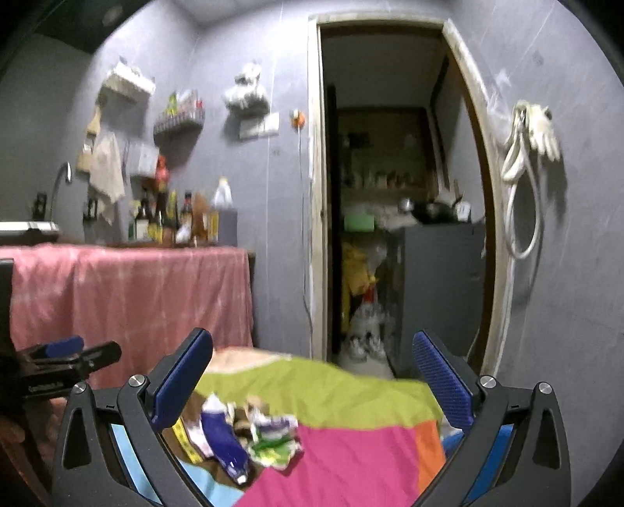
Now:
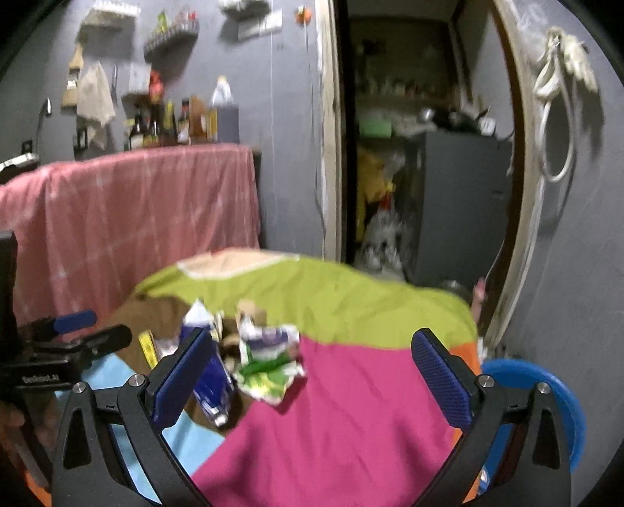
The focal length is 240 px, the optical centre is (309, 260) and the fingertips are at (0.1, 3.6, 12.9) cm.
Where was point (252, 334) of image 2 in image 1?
[263, 421]
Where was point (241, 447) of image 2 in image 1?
[257, 499]
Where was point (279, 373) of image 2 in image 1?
[283, 448]
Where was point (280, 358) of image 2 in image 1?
[283, 438]
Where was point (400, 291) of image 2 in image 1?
[377, 384]
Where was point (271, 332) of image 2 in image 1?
[277, 420]
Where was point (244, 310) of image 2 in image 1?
[252, 403]
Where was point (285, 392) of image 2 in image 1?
[290, 460]
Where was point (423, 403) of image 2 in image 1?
[395, 466]
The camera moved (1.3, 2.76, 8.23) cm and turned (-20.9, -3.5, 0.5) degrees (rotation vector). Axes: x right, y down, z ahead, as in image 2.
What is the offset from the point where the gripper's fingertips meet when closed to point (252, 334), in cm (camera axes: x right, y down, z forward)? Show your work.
In image 1: (263, 421)
Lens distortion: too large to triangulate
Depth by eye ~ 19.0 cm
Right of the camera ~ -4.8 cm
Down from the camera ~ 6.2 cm
From the fingertips = (right, down, depth) - fingertips = (-4.8, 6.2, 19.0) - (0.1, 3.6, 12.9) = (-4.9, 2.6, 6.1) cm
Between the fingers? no
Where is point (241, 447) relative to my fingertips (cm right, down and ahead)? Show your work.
In image 1: (257, 499)
Lens distortion: too large to triangulate
Depth by eye ~ 13.1 cm
Right of the camera ~ -4.9 cm
Down from the camera ~ 13.8 cm
From the fingertips = (right, down, depth) - fingertips = (-4.9, 13.8, 13.1) - (0.1, 3.6, 12.9) = (-5.0, 10.2, 0.2) cm
Between the fingers? no
